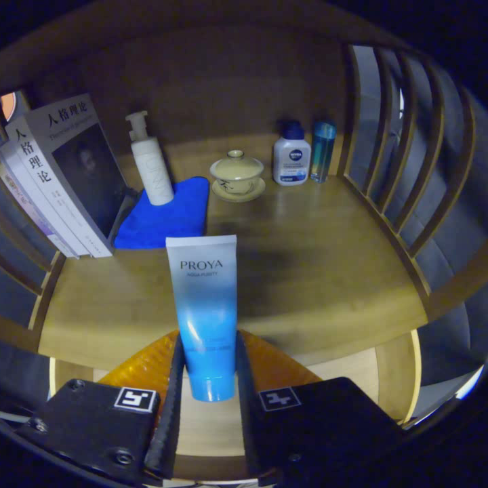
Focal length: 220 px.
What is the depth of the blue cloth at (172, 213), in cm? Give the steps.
Physical size ≈ 13.3 cm
Edges: (119, 229), (206, 204)
Size in the image = √((206 − 119)² + (229 − 204)²) = 91 px
Distance = focal length × physical size ÷ size in the image = 220 × 13.3 ÷ 91 = 32.2 cm
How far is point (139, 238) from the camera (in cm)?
28.8
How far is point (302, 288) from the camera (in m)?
0.221
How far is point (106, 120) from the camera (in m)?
0.254
